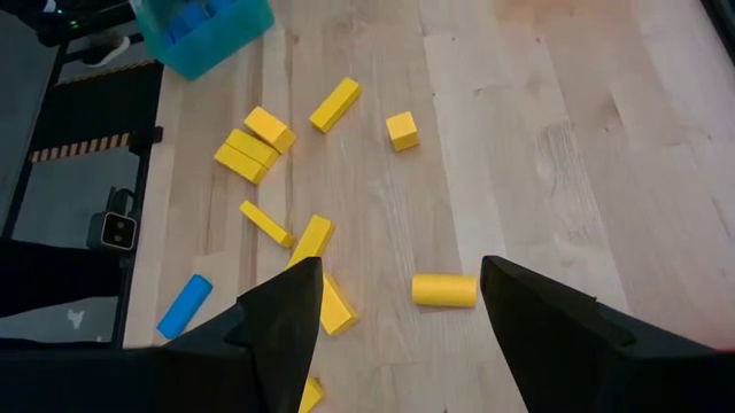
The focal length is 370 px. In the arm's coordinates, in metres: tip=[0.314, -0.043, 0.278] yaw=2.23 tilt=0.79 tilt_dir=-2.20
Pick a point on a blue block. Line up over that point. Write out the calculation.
Blue block: at (192, 296)
Spot straight below the gripper: (459, 334)
Error right in the image ≈ -0.302 m
Error up in the image ≈ 0.046 m
Image right, in the arm's axes = (cos(yaw), sin(yaw)) = (cos(2.23), sin(2.23)) = (-0.612, 0.790)
Image up, in the arm's axes = (-sin(yaw), cos(yaw)) = (-0.790, -0.612)
Move = error right × image right + error up × image up = -0.302 × (-0.612, 0.790) + 0.046 × (-0.790, -0.612) = (0.148, -0.267) m
Target = tip + move = (0.314, -0.043) + (0.148, -0.267) = (0.462, -0.310) m
Length of the move = √(0.148² + (-0.267)²) = 0.305 m
Lined up already (within 0.02 m)? 0.305 ≥ 0.02, so no
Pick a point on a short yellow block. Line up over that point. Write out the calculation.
Short yellow block: at (267, 224)
Spot straight below the gripper: (459, 334)
Error right in the image ≈ -0.204 m
Error up in the image ≈ 0.122 m
Image right, in the arm's axes = (cos(yaw), sin(yaw)) = (cos(2.23), sin(2.23)) = (-0.612, 0.790)
Image up, in the arm's axes = (-sin(yaw), cos(yaw)) = (-0.790, -0.612)
Move = error right × image right + error up × image up = -0.204 × (-0.612, 0.790) + 0.122 × (-0.790, -0.612) = (0.028, -0.236) m
Target = tip + move = (0.314, -0.043) + (0.028, -0.236) = (0.342, -0.279) m
Length of the move = √(0.028² + (-0.236)²) = 0.238 m
Lined up already (within 0.02 m)? 0.238 ≥ 0.02, so no
